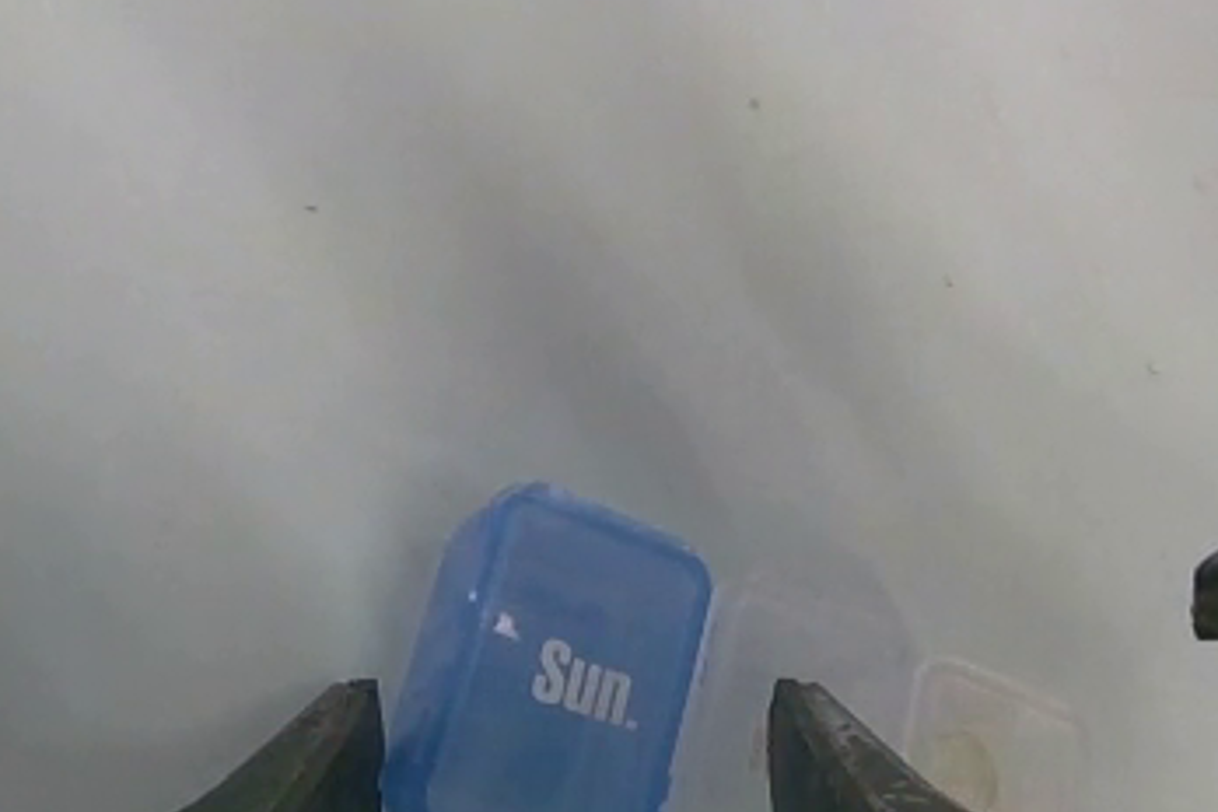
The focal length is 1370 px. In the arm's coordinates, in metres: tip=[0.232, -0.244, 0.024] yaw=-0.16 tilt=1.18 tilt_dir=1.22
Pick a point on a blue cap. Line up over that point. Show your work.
Blue cap: pixel (558, 652)
Going straight down, the gripper lands at: (572, 670)
Offset right in the image ≈ -0.003 m
Offset up in the image ≈ 0.001 m
Image right, in the arm's axes = (cos(yaw), sin(yaw)) = (cos(-0.16), sin(-0.16)) = (0.987, -0.159)
Image up, in the arm's axes = (-sin(yaw), cos(yaw)) = (0.159, 0.987)
Move = offset right · image right + offset up · image up = -0.003 · (0.987, -0.159) + 0.001 · (0.159, 0.987) = (-0.003, 0.001) m
Goal = tip + move = (0.232, -0.244) + (-0.003, 0.001) = (0.229, -0.243) m
Distance to move = √((-0.003)² + 0.001²) = 0.003 m
Lined up already (within 0.02 m)? 0.003 < 0.02, so yes
